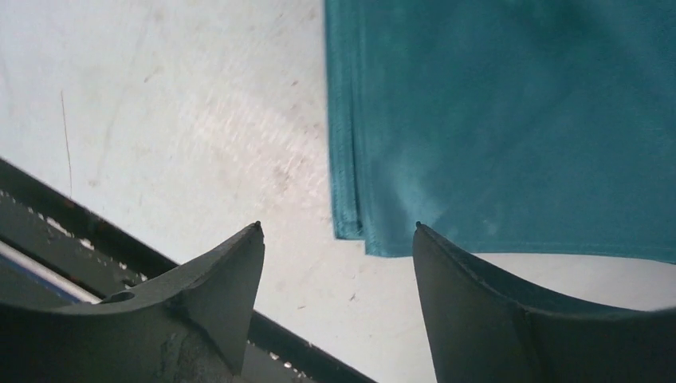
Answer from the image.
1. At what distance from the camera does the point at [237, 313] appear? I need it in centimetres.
Approx. 11.1 centimetres.
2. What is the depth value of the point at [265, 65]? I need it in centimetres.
Approx. 19.0 centimetres.
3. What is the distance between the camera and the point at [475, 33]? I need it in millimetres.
Approx. 169 millimetres.
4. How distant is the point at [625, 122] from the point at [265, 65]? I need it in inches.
Approx. 7.5 inches.
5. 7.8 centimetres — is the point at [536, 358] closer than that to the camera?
Yes.
